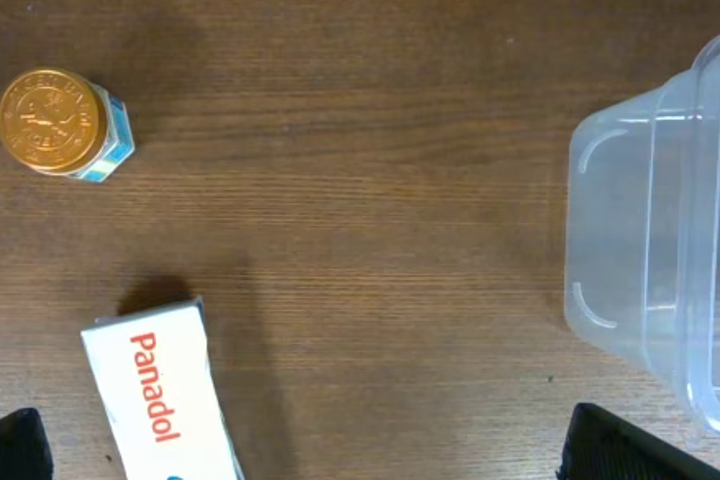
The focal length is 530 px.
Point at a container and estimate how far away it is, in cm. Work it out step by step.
Location: (701, 231)
Edges: (700, 53), (700, 420)
Size in pixels = 420 − 53 = 367 px
Physical size ≈ 11.9 cm
Depth = focal length × physical size / size in pixels = 530 × 11.9 / 367 = 17.2 cm
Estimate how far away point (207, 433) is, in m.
0.230
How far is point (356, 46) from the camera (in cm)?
25.5
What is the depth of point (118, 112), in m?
0.230
